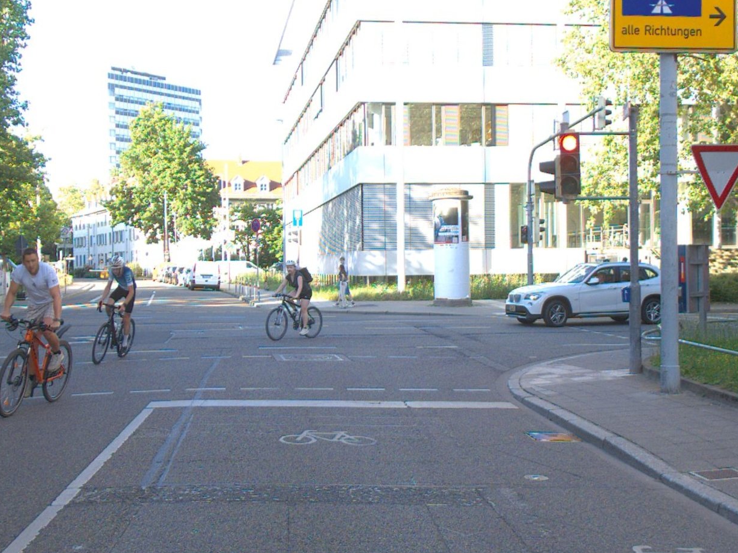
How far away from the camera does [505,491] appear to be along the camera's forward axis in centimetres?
707

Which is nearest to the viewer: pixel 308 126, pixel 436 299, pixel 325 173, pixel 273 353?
pixel 273 353

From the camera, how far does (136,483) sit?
714 centimetres

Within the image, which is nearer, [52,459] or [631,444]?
[52,459]

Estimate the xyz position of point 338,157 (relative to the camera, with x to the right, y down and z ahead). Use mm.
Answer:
(-1729, -6473, 55422)

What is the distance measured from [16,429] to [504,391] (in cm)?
607

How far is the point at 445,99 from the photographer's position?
4760 centimetres

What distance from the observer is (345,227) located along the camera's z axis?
5314 centimetres

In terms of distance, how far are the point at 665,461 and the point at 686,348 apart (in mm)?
5448

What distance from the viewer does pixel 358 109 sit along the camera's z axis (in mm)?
48256

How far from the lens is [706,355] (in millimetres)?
13125

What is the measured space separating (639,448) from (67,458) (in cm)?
485

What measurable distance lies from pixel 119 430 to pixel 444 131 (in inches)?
1564

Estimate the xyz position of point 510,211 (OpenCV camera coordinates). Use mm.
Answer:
(8194, -3592, 56882)

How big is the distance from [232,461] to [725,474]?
3.80 meters

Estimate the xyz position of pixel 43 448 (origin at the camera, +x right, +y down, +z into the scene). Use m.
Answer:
(-2.89, 1.45, 8.55)

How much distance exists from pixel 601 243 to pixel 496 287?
36.1 feet

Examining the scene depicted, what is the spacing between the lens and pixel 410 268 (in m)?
47.4

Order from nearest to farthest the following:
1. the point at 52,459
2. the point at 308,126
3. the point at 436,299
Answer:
the point at 52,459
the point at 436,299
the point at 308,126

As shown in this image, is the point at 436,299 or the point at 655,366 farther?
the point at 436,299

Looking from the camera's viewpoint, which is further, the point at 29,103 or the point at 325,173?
the point at 325,173

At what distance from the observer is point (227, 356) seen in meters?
16.7

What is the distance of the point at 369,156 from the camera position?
47010 millimetres
